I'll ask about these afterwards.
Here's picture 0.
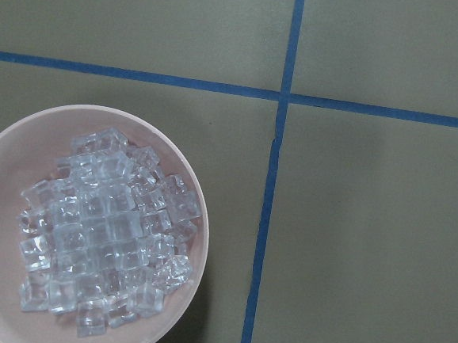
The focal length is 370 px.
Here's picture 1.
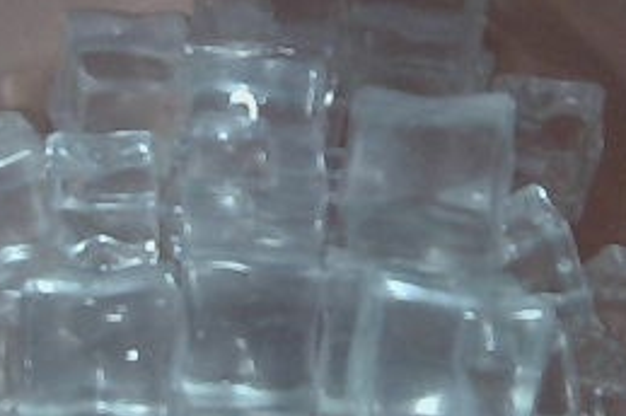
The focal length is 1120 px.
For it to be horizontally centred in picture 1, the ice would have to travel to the left.
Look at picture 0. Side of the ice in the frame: left.
